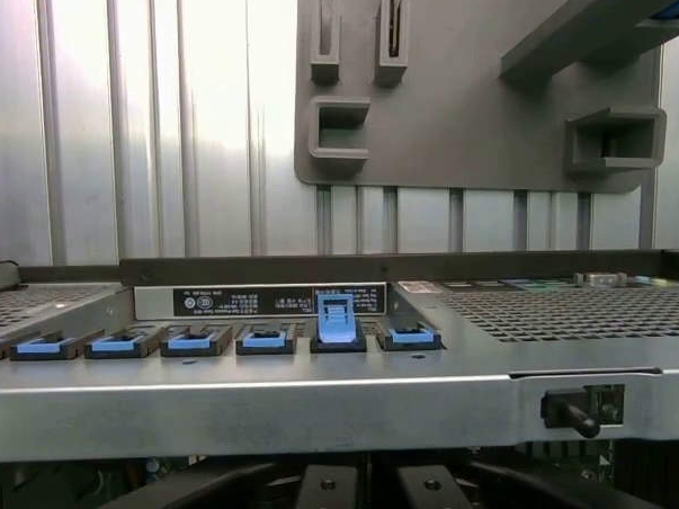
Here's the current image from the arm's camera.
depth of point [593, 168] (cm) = 24.3
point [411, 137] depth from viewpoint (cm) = 26.0
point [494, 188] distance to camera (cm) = 26.8
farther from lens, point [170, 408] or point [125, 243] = point [125, 243]
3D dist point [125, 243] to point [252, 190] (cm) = 8.2
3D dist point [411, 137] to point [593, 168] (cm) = 10.1
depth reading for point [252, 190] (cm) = 26.3
